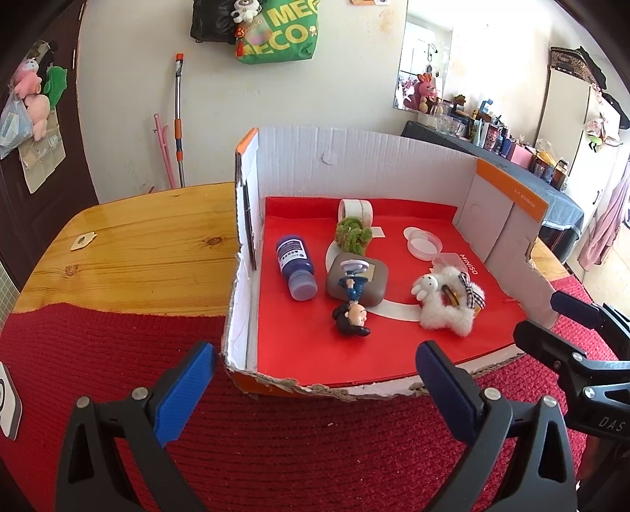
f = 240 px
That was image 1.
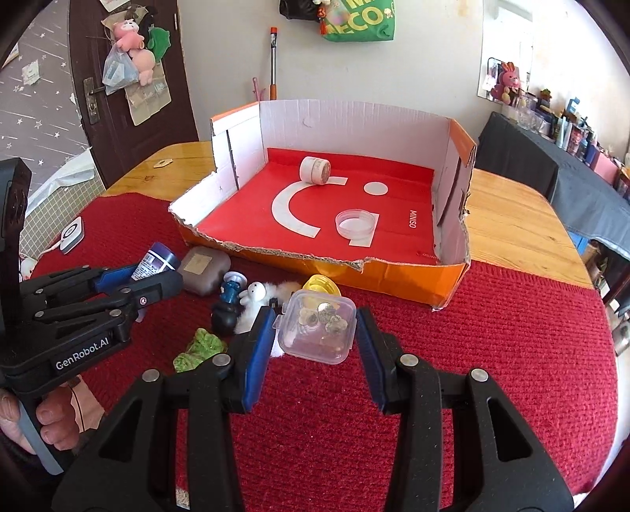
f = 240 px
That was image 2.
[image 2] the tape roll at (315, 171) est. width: 4.1 cm
